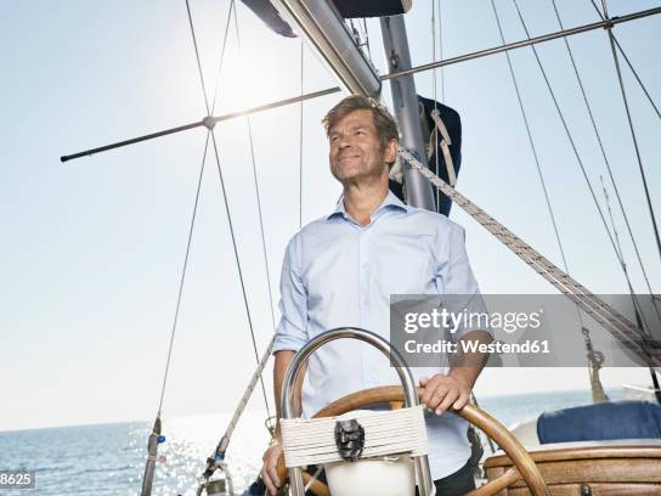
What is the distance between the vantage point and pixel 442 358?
52.0 inches

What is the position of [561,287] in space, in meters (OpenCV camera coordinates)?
(1.22, 0.21, 2.72)

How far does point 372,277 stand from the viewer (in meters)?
1.37

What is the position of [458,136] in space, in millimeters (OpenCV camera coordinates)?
(1173, -1018, 4712)

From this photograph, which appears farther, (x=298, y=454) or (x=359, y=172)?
(x=359, y=172)

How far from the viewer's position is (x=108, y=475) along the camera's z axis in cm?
3833

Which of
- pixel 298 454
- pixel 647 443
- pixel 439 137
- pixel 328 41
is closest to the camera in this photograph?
pixel 298 454

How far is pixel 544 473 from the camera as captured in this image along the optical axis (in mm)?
1316

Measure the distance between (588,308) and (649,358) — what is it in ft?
1.47

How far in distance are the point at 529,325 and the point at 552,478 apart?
2.39 ft

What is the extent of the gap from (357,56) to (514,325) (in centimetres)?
150

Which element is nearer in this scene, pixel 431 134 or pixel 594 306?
pixel 594 306

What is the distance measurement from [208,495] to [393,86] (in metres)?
3.25

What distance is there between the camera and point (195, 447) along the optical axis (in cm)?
6570

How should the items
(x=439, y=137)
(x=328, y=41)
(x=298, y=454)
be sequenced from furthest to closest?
(x=439, y=137) > (x=328, y=41) > (x=298, y=454)

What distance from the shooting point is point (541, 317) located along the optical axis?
6.94 feet

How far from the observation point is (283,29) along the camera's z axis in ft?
10.4

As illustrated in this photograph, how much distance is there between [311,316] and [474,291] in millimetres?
441

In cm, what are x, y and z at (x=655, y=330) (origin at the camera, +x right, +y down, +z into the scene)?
(317, 80, 504)

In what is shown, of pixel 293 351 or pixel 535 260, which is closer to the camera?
pixel 293 351

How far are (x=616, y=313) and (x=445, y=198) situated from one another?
248cm

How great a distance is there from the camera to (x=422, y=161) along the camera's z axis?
4144mm

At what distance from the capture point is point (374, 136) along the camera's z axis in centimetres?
147
